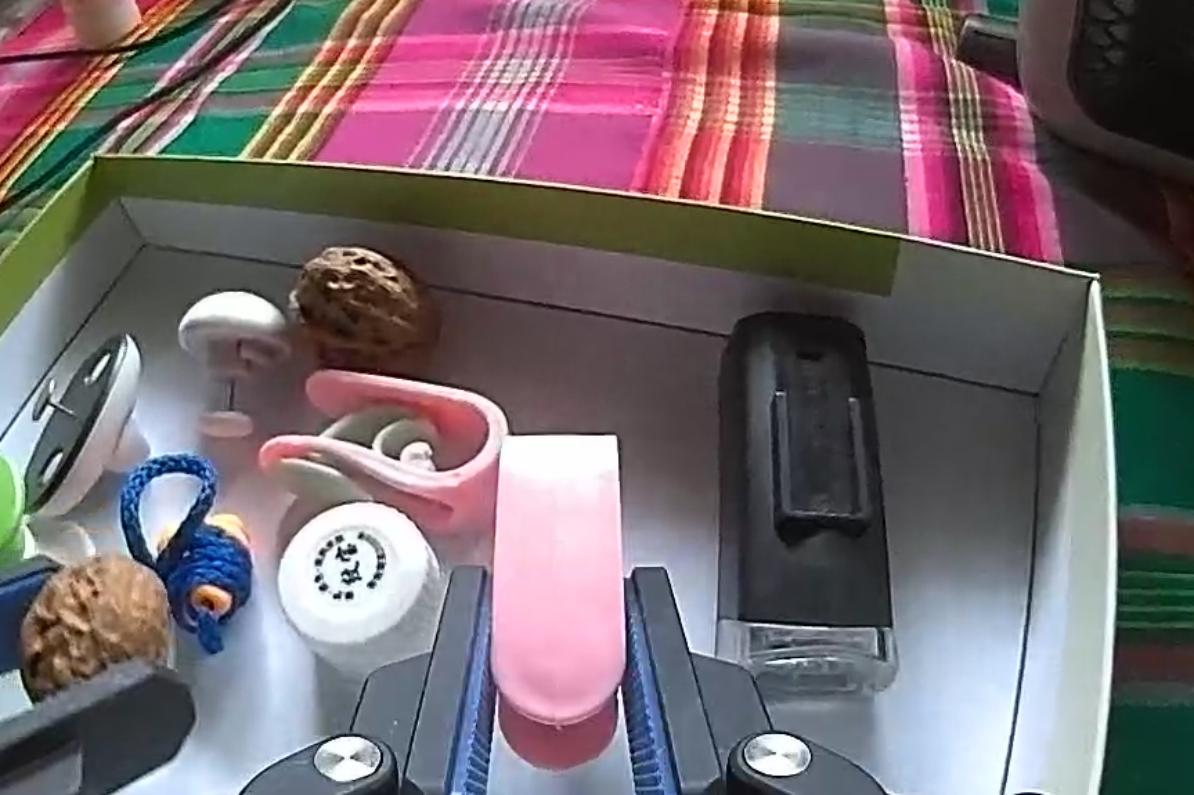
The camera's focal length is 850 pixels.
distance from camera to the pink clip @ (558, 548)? 4.5 inches.
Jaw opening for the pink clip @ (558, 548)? 0.7 inches.
